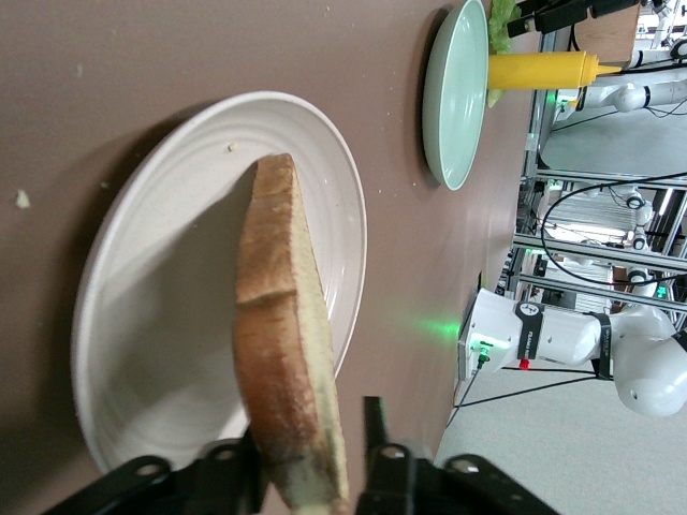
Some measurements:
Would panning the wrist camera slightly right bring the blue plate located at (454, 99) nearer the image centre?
yes
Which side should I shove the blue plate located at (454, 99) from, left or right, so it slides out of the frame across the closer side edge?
left
